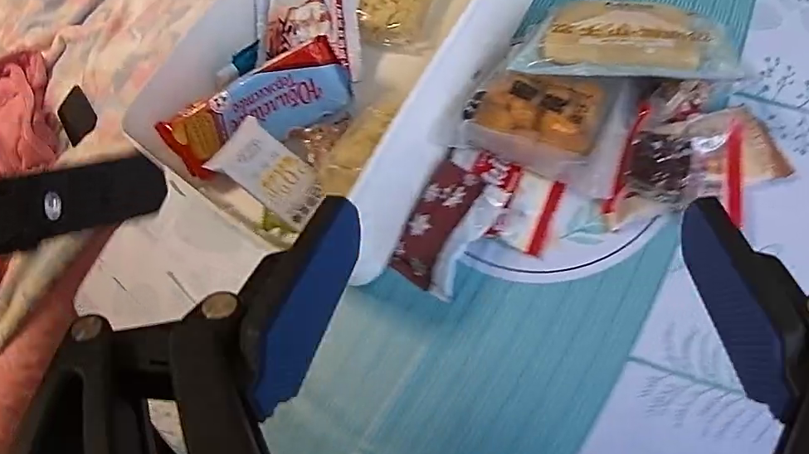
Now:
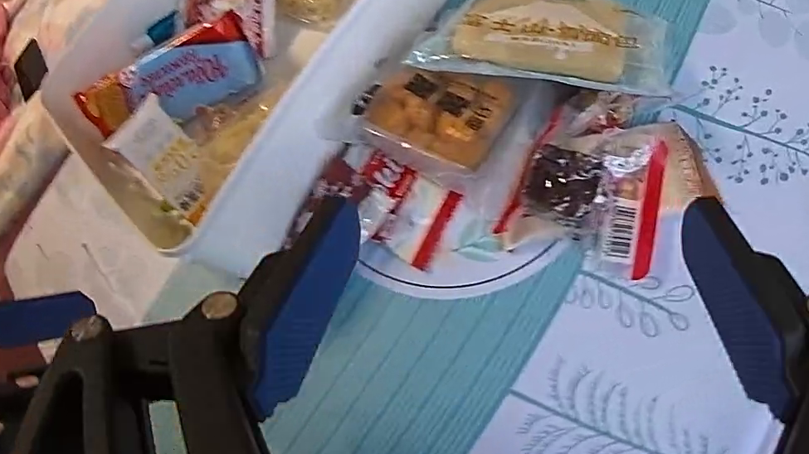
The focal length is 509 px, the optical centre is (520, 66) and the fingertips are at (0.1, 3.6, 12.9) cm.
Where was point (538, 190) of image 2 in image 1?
[640, 171]
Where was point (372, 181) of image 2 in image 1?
[482, 180]
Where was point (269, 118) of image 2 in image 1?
[389, 126]
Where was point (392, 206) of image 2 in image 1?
[505, 201]
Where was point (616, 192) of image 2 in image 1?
[704, 169]
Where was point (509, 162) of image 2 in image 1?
[609, 151]
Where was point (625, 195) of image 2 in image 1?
[711, 170]
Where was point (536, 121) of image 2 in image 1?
[627, 113]
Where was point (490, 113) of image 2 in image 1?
[588, 109]
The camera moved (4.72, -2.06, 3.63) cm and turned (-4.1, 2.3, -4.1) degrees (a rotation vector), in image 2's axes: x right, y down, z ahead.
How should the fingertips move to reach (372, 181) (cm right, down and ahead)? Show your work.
Same point in image 1: (482, 180)
Lens distortion: too large to triangulate
Depth by eye ≈ 29.4 cm
Right of the camera ≈ -9.0 cm
Down from the camera ≈ 7.0 cm
Offset = (right, down, depth) − fingertips = (-9.0, 7.0, 29.4) − (0.1, 3.6, 12.9) = (-9.1, 3.4, 16.5) cm
Between the fingers? no
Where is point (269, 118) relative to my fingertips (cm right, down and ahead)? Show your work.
Same point in image 1: (389, 126)
Lens distortion: too large to triangulate
Depth by eye ≈ 24.0 cm
Right of the camera ≈ -13.0 cm
Down from the camera ≈ 2.7 cm
Offset = (right, down, depth) − fingertips = (-13.0, 2.7, 24.0) − (0.1, 3.6, 12.9) = (-13.1, -0.9, 11.1) cm
Between the fingers? no
